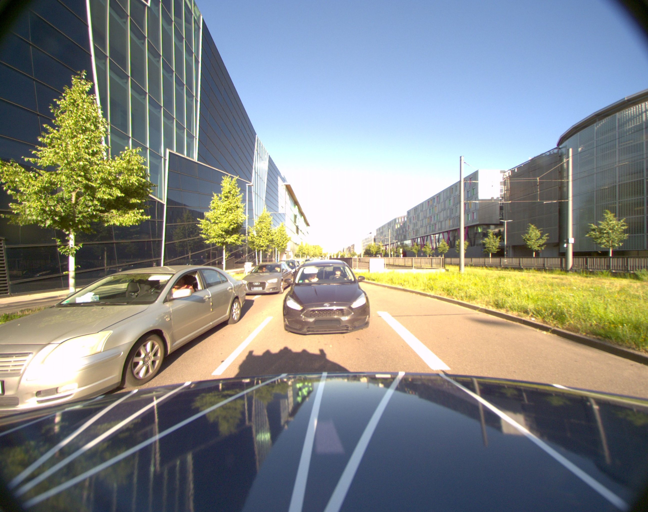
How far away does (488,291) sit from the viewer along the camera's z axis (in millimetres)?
9670

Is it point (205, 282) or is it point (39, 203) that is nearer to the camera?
point (205, 282)

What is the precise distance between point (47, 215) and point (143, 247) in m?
9.92

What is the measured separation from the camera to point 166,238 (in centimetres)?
1691

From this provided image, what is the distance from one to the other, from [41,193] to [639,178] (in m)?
60.6

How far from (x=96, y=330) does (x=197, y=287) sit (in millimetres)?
2456

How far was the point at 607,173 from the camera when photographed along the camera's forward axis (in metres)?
36.1

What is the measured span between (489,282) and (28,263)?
66.6 ft

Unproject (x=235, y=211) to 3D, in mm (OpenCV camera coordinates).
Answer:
(-6559, -3391, 16574)

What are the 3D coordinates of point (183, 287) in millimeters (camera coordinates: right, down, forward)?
(-2737, 564, 4392)

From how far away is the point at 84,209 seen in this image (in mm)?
6933

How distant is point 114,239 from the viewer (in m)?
12.8

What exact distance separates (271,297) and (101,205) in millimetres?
6628

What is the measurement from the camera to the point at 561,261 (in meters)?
18.6

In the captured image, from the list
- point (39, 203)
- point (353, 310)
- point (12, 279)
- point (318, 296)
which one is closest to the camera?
point (353, 310)

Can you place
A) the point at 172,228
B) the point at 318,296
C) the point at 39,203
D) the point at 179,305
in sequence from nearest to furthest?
the point at 179,305 → the point at 318,296 → the point at 39,203 → the point at 172,228

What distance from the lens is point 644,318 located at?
16.0 ft

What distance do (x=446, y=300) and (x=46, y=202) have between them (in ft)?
39.3

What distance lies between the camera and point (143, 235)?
1469cm

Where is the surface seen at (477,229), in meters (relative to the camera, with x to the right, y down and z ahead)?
(48.65, -9.21, 72.52)

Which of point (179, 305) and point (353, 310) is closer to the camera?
point (179, 305)

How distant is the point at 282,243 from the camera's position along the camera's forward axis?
36566 millimetres

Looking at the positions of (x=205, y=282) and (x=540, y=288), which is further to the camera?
(x=540, y=288)
